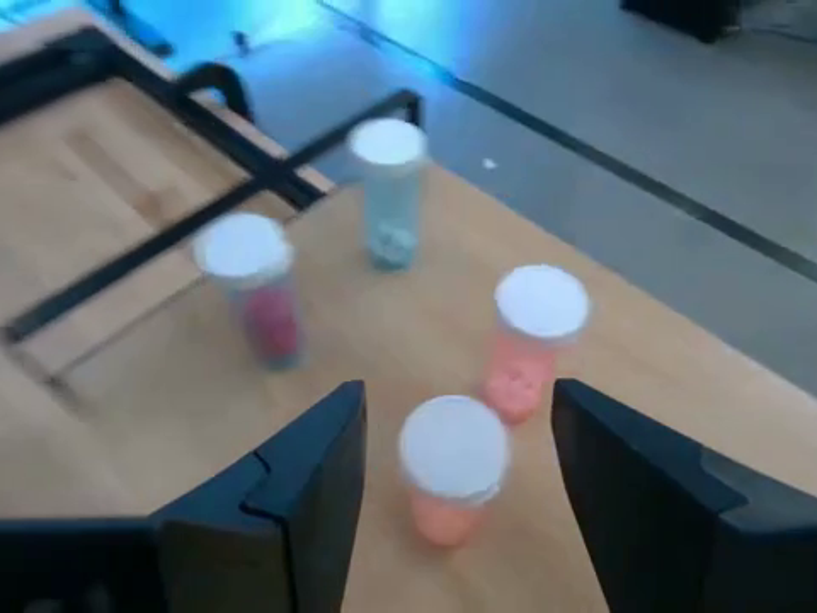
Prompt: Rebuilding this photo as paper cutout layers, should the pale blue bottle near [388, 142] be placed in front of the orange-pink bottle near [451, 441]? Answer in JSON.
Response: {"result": "no"}

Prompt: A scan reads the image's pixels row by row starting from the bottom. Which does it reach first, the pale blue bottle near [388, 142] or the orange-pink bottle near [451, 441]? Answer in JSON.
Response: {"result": "the orange-pink bottle"}

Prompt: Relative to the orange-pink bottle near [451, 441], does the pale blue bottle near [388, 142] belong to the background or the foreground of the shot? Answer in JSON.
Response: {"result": "the background"}

